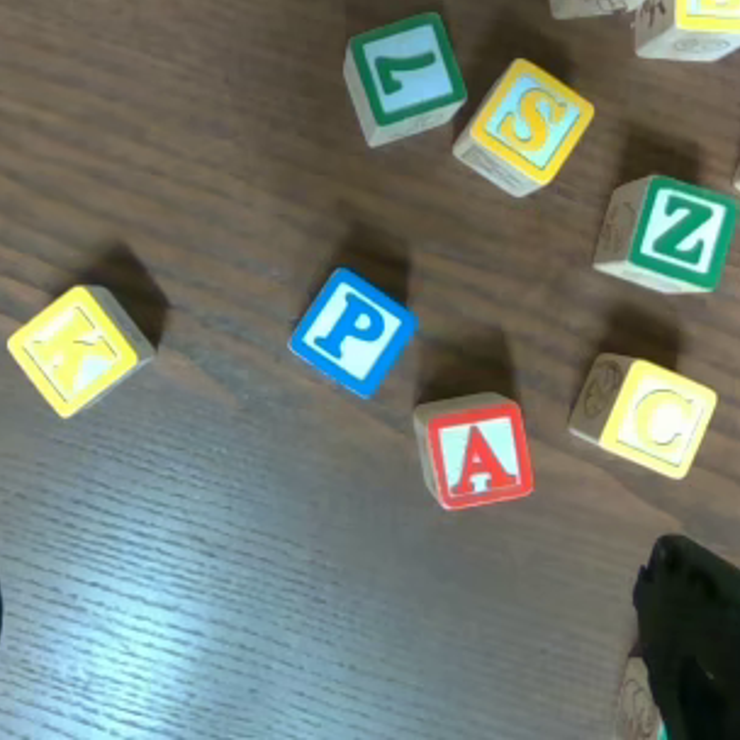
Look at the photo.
<question>How wide is the cube at (x=673, y=217) where the fingers would close on it (mm)?</question>
<answer>Best guess: 38 mm.</answer>
<question>Would the blue block at (x=351, y=337) go between two walls 70 mm apart? Return a boolean.</question>
<answer>True</answer>
<question>If I'm looking through this camera, how far away is the blue block at (x=351, y=337) (mm)?</question>
<answer>Its depth is about 242 mm.</answer>
